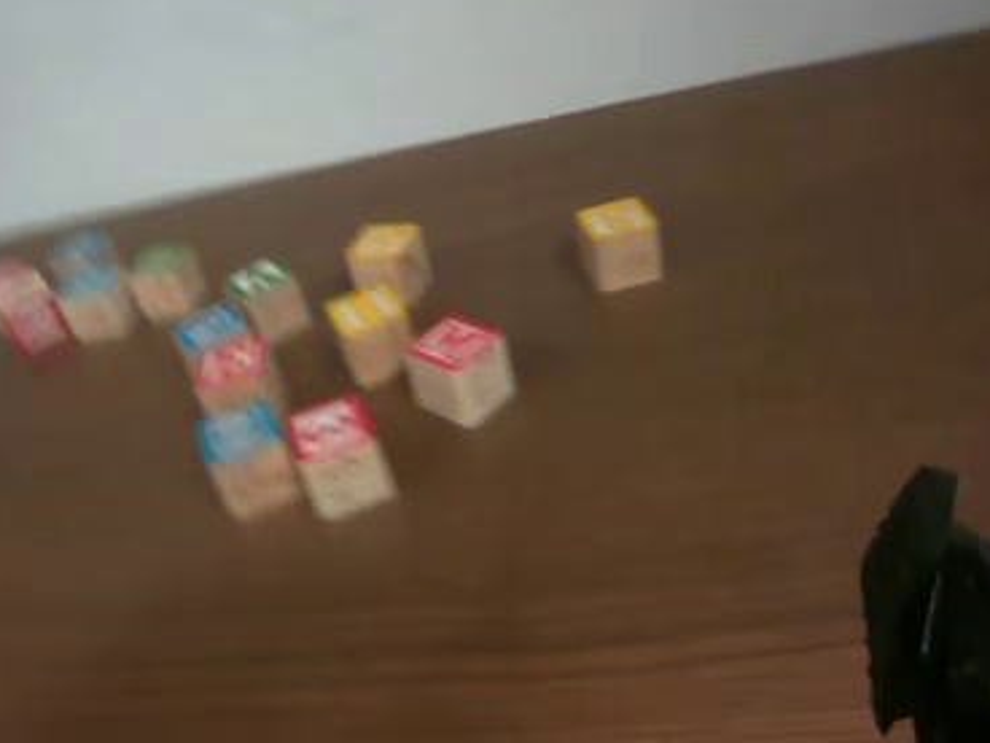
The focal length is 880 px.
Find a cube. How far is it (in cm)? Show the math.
Position in the image: (332, 432)
Edge pixels: (320, 404), (358, 510)
Apparent size = √((358 − 320)² + (510 − 404)²) = 113 px
Actual size ≈ 4.4 cm
Depth = focal length × actual size ÷ apparent size = 880 × 4.4 ÷ 113 = 34.3 cm
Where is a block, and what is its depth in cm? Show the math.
Position in the image: (458, 356)
Edge pixels: (423, 407), (499, 331)
Apparent size = √((499 − 423)² + (407 − 331)²) = 107 px
Actual size ≈ 4.7 cm
Depth = focal length × actual size ÷ apparent size = 880 × 4.7 ÷ 107 = 38.7 cm
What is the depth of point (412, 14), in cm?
58.2
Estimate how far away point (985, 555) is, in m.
0.077
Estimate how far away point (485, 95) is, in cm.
60.8
